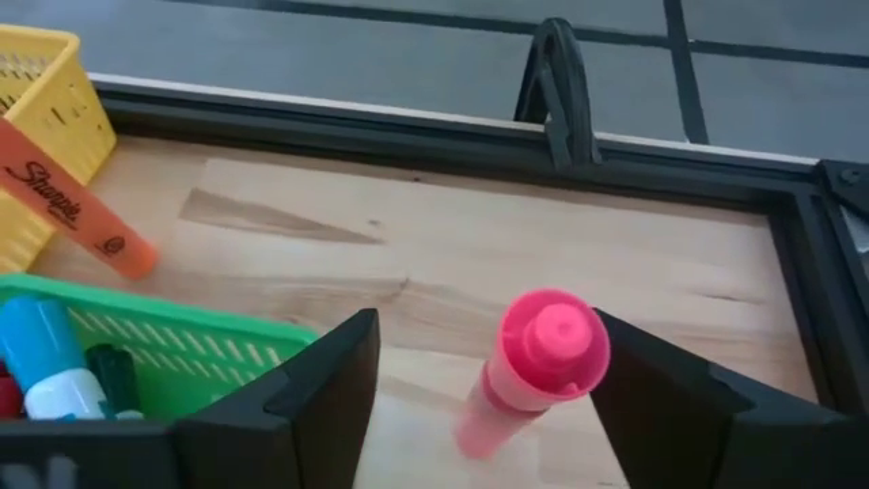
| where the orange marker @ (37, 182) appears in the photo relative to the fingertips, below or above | Above. |
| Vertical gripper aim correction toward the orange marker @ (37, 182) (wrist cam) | Up. |
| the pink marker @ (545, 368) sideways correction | 0.6 centimeters right. |
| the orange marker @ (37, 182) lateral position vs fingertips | 14.4 centimeters left. |
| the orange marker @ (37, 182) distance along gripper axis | 4.8 centimeters. |
